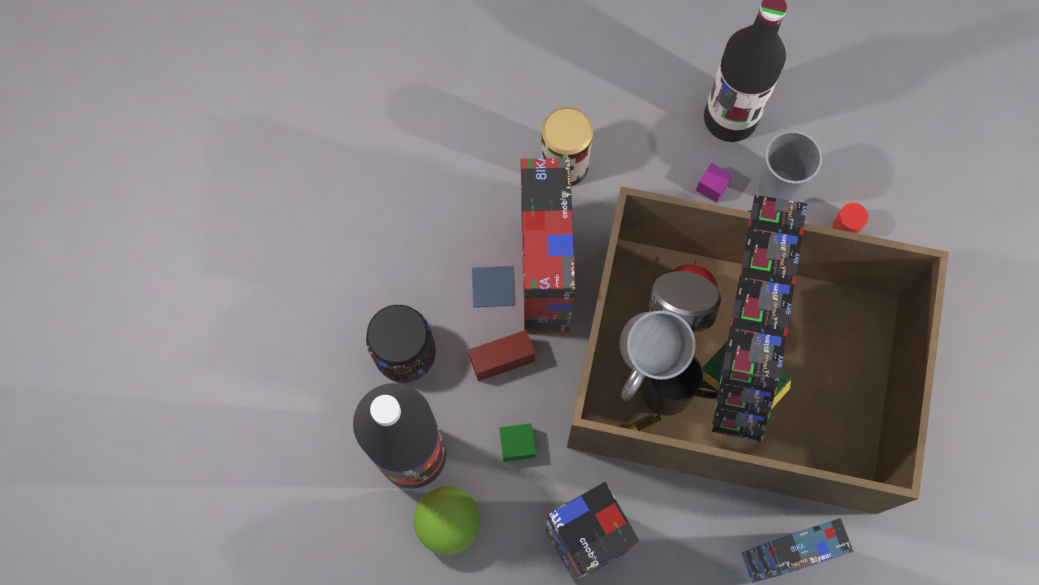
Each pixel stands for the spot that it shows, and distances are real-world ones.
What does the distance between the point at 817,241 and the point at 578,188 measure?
1.123ft

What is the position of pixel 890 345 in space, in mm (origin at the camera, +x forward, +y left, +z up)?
(1566, -488, -70)

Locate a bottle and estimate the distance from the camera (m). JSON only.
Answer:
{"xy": [747, 75], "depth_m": 1.470}

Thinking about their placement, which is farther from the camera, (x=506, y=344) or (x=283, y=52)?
(x=283, y=52)

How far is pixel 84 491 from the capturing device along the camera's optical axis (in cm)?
152.1

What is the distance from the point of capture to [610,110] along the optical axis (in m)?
1.67

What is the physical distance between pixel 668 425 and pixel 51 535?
0.80m

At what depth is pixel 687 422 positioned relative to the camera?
153.9 centimetres

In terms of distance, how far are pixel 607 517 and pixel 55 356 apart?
77.3 centimetres

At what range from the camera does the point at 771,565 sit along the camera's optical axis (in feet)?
4.42

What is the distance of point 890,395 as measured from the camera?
1522 millimetres

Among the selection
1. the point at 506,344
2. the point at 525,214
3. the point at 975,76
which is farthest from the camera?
the point at 975,76

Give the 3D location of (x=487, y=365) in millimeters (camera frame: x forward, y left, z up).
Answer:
(1516, 41, -92)

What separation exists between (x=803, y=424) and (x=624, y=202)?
14.90 inches

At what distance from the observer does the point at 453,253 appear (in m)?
1.61

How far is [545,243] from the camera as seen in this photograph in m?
1.39

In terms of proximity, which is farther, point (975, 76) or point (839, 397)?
point (975, 76)

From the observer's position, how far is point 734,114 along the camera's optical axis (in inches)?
61.86

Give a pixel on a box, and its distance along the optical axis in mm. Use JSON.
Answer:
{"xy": [590, 531], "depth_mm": 1306}
